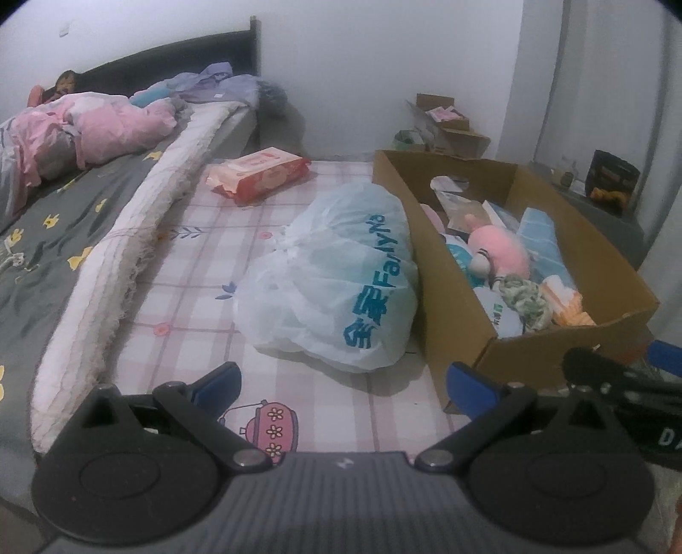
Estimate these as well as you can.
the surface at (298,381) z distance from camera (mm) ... 308
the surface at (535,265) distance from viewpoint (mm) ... 395
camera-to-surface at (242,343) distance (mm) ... 335
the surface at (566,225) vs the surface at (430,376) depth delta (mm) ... 93
